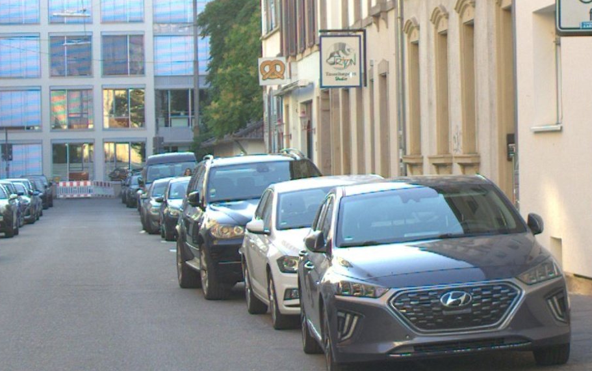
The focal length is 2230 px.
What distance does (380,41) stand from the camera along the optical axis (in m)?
42.8

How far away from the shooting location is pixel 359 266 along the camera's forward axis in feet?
53.4

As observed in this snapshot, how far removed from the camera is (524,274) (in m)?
15.5

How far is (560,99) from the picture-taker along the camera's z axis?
1009 inches

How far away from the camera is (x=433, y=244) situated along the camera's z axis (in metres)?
16.4

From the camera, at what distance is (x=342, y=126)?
2066 inches

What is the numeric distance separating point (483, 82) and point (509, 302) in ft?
53.1

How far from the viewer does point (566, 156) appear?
25.0 metres

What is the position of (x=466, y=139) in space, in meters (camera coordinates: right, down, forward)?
(2.59, -0.69, 33.84)

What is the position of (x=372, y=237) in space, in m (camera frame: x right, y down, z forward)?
(0.58, 0.39, 16.87)

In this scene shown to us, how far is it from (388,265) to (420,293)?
520mm

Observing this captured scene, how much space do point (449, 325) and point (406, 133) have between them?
24033mm

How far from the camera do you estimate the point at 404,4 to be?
3827 cm

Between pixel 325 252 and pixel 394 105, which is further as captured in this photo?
pixel 394 105

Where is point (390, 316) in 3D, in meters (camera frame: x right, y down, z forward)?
(0.67, 0.92, 15.83)

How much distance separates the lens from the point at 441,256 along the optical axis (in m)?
15.9

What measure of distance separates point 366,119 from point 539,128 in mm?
20396

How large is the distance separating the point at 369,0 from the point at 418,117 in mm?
8223

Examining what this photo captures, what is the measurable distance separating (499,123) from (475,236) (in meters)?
13.6
